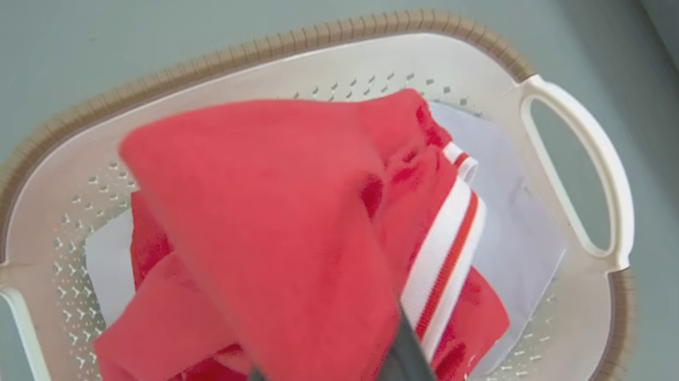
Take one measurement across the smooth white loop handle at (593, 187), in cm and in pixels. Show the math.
Real size ≈ 10.7 cm
Edge pixels: (540, 76), (628, 260)
Size in pixels = √((628 - 540)² + (260 - 76)²) = 204 px
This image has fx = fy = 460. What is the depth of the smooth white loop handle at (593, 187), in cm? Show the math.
Depth = focal length · real size / size in pixels = 460 · 10.7 / 204 = 24.1 cm
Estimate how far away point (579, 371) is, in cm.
23.8
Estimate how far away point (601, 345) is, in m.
0.24
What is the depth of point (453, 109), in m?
0.30
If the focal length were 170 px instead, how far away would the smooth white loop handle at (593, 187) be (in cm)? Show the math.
Depth = focal length · real size / size in pixels = 170 · 10.7 / 204 = 8.9 cm
